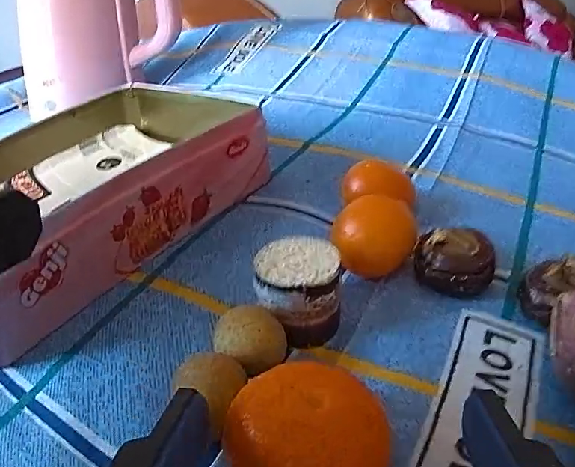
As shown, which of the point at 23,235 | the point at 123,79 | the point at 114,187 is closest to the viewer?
the point at 23,235

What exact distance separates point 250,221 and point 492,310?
12.8cm

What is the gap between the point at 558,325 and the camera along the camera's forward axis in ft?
0.442

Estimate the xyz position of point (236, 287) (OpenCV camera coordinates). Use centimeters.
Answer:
(-2.2, 2.3, 19.9)

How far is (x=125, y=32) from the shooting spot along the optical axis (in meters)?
0.422

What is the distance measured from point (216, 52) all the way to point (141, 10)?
109.1cm

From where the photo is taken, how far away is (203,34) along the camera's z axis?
1.727 feet

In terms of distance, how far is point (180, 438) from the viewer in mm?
89

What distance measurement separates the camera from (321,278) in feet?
0.519

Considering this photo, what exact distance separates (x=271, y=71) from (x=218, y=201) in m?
0.230

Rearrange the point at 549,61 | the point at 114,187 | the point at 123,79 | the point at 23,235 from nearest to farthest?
1. the point at 23,235
2. the point at 114,187
3. the point at 549,61
4. the point at 123,79

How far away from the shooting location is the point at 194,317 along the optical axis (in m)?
0.183

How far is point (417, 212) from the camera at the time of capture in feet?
0.795

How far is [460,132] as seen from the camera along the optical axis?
0.323 meters

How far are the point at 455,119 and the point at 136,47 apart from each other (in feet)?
1.059

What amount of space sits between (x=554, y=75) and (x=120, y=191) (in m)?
0.372

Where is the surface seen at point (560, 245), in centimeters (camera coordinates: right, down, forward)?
(14.5, 0.4, 21.4)

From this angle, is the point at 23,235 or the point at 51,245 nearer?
the point at 23,235

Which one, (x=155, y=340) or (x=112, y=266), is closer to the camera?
(x=155, y=340)

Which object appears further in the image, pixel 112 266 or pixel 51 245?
pixel 112 266

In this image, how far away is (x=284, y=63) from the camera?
0.435 m

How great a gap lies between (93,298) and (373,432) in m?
0.146

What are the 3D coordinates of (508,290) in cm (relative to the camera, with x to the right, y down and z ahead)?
(9.9, 2.4, 18.9)
